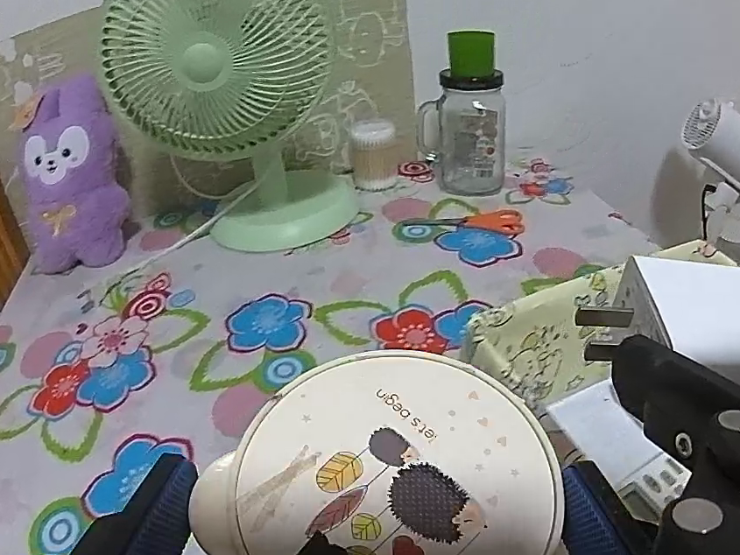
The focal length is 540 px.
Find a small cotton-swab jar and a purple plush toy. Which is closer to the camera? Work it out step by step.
Small cotton-swab jar: at (370, 138), depth ≈ 60.6 cm
Purple plush toy: at (78, 209), depth ≈ 52.7 cm
Depths: 52.7 < 60.6
Answer: purple plush toy
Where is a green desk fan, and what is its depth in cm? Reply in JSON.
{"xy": [214, 31], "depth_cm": 37.4}
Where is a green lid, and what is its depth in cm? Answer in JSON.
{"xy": [472, 47], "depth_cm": 51.2}
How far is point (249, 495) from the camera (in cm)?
10.9
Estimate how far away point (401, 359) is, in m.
0.13
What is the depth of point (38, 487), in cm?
32.2
